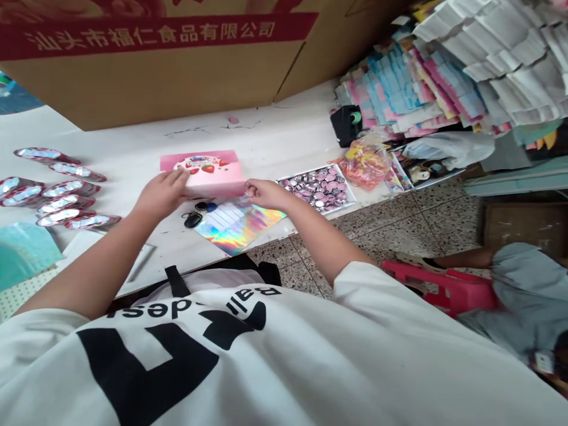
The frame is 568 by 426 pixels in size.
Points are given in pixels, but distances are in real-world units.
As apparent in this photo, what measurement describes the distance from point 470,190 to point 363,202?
1969 mm

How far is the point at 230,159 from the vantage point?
42.8 centimetres

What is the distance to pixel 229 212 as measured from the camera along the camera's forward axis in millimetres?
534

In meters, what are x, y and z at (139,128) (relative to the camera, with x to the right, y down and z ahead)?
(-0.401, -0.313, 0.445)

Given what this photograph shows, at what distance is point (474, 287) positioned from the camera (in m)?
1.338

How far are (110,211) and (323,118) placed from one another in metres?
0.776

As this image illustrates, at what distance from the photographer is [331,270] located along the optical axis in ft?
1.113

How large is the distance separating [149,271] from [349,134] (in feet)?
2.661

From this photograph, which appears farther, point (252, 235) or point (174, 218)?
point (252, 235)

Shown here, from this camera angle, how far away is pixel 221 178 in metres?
0.390

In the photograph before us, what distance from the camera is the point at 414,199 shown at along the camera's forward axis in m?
1.874

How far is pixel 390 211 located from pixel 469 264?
1.994ft

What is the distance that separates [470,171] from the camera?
1913mm

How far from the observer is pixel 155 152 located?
464mm

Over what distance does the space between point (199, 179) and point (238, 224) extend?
0.226 metres

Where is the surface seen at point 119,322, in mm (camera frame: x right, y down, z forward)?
(-155, 139, 149)

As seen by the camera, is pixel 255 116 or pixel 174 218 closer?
pixel 174 218

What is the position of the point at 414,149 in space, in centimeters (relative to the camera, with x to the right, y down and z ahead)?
(40.2, -27.2, 69.4)

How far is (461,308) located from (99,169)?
1.944 meters

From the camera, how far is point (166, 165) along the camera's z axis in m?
0.391
